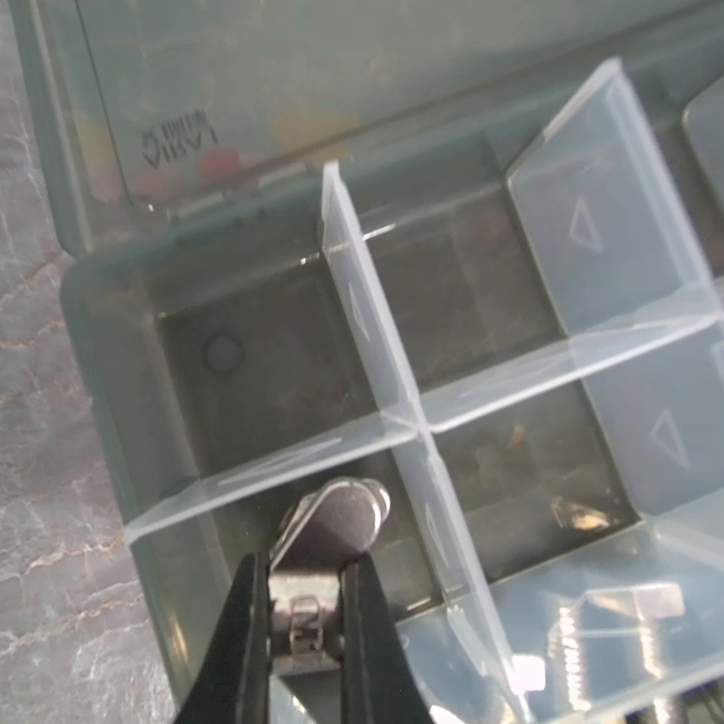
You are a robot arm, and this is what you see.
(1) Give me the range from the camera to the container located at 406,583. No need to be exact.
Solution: approx. 5 inches
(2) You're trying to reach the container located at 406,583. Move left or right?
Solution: right
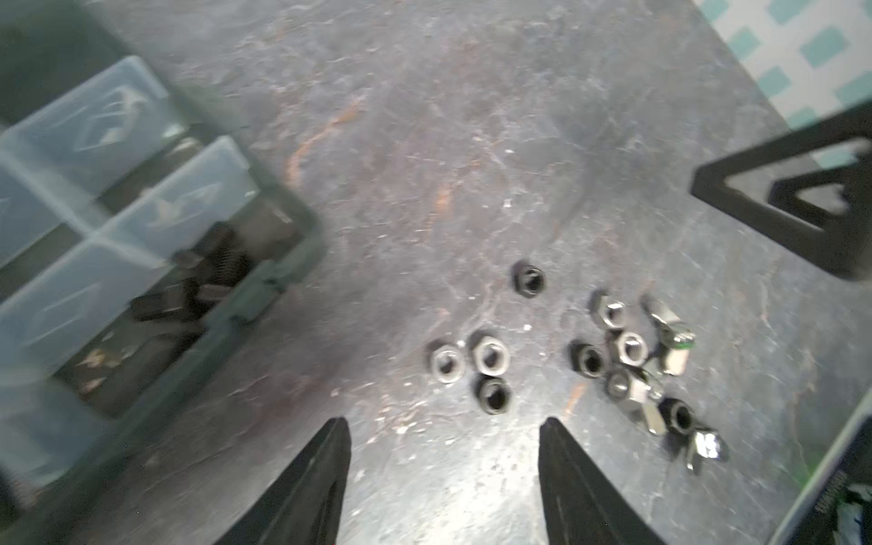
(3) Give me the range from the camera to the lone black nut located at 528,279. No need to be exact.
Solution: approx. 9 inches
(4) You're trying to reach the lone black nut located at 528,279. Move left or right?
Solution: right
